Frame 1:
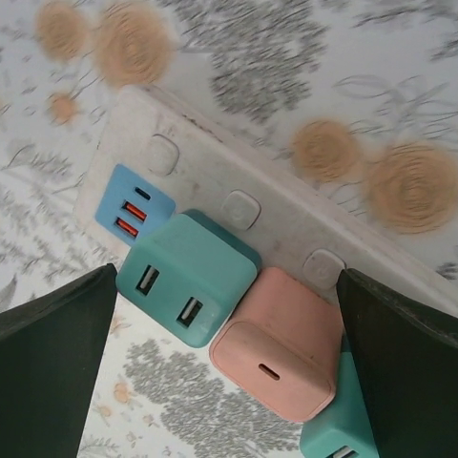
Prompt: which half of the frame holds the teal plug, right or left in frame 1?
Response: right

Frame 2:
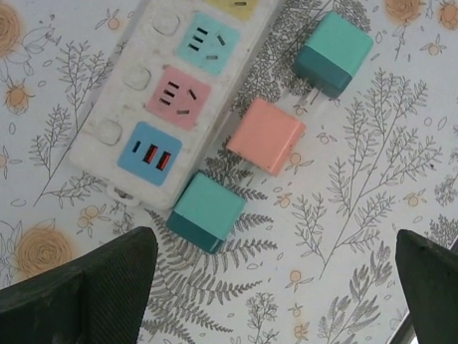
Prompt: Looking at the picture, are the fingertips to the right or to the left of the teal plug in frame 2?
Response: left

